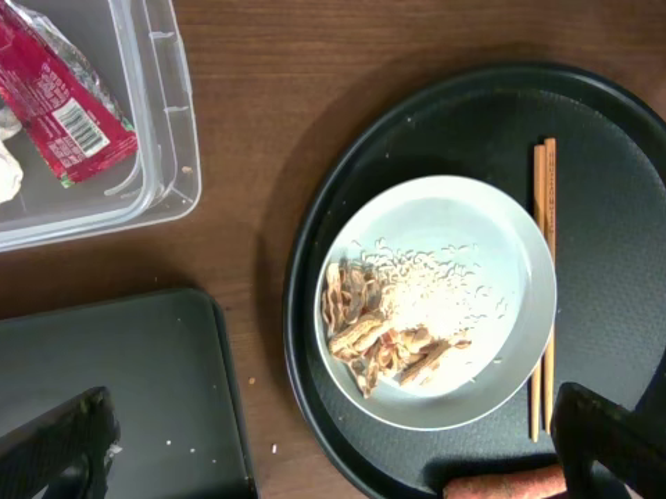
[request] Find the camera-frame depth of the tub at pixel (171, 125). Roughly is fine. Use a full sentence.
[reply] From the viewpoint of this photo, the tub at pixel (171, 125) is 29 centimetres away.
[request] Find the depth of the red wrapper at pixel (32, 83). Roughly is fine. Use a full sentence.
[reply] From the viewpoint of this photo, the red wrapper at pixel (32, 83) is 26 centimetres away.
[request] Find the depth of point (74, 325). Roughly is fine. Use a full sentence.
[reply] From the viewpoint of this photo, point (74, 325) is 30 centimetres away.
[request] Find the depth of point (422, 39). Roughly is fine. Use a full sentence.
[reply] From the viewpoint of this photo, point (422, 39) is 33 centimetres away.
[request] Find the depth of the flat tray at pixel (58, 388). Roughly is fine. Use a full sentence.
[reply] From the viewpoint of this photo, the flat tray at pixel (58, 388) is 30 centimetres away.
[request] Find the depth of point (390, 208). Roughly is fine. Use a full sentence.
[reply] From the viewpoint of this photo, point (390, 208) is 33 centimetres away.
